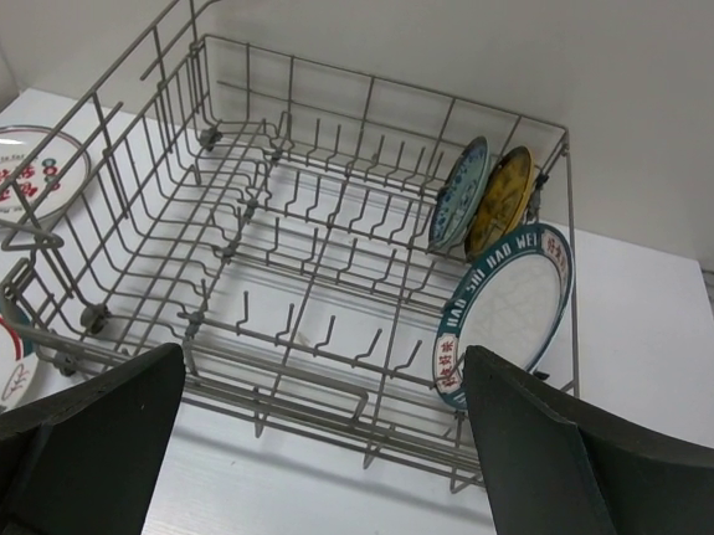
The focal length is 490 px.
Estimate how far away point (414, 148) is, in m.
0.697
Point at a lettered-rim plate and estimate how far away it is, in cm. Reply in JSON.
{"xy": [537, 238], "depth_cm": 47.7}
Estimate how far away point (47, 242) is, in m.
0.420
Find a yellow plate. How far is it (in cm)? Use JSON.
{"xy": [509, 185], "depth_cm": 61.6}
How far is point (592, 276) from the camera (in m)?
0.699
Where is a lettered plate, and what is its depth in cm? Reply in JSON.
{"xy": [507, 307], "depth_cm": 50.1}
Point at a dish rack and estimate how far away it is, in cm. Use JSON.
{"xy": [245, 224], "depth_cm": 63.9}
